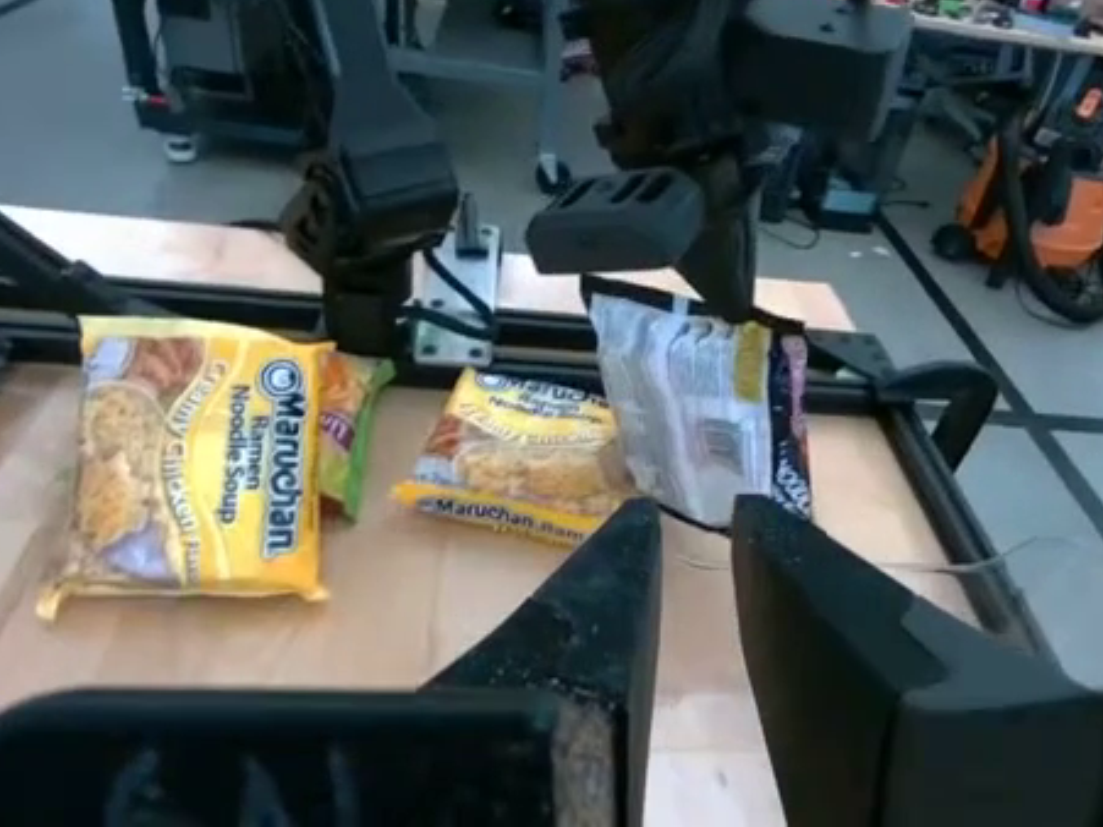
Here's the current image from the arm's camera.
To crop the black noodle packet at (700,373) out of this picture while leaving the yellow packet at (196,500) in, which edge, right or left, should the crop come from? Right.
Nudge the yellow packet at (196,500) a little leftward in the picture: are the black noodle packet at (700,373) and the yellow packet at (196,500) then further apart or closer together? Further apart.
